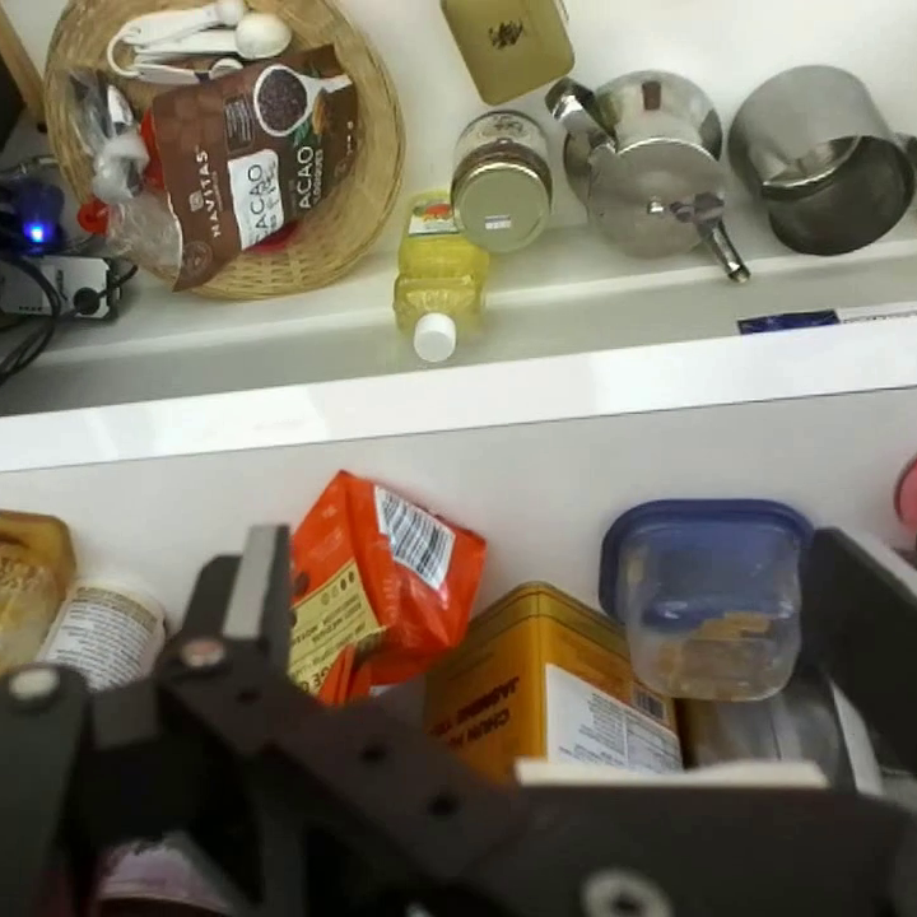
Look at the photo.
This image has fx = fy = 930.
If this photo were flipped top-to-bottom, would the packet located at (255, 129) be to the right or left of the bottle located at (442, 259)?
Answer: Left
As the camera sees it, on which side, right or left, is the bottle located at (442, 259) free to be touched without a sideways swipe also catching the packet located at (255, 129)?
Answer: Right
